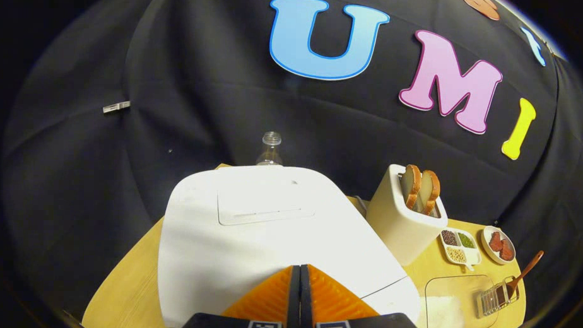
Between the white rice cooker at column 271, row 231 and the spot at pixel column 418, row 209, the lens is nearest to the white rice cooker at column 271, row 231.
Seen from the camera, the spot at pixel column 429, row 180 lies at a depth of 12 inches.
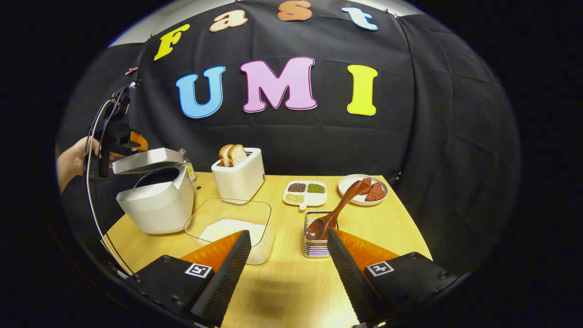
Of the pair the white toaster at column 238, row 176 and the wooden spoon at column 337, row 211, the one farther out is the white toaster.
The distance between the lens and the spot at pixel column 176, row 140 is 30 inches.
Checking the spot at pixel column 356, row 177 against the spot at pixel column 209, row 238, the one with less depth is the spot at pixel column 209, row 238.
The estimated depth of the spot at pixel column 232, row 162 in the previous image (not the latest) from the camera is 24 inches.
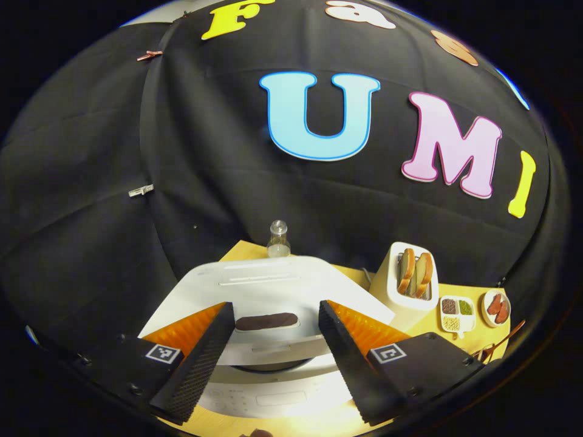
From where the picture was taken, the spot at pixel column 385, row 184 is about 19 inches away.
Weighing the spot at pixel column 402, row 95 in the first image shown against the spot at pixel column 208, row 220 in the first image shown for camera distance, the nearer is the spot at pixel column 208, row 220 in the first image shown.
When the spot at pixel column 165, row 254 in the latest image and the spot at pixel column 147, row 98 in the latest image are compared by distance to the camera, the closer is the spot at pixel column 147, row 98 in the latest image.
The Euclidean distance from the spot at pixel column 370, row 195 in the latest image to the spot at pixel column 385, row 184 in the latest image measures 2 inches.
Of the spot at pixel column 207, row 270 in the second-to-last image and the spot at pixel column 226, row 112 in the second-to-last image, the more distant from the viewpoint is the spot at pixel column 226, row 112 in the second-to-last image.
